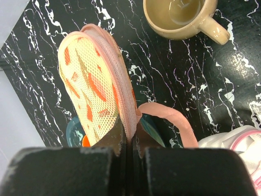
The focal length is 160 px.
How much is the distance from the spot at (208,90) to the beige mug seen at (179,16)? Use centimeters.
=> 14.5 centimeters
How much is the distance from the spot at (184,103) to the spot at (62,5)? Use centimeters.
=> 38.5 centimeters
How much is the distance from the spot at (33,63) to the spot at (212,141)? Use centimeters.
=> 56.6 centimeters
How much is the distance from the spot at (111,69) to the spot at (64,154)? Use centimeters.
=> 7.3 centimeters
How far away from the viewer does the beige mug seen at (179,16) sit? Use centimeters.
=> 27.9 centimeters
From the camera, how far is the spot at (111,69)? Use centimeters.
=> 10.0 centimeters
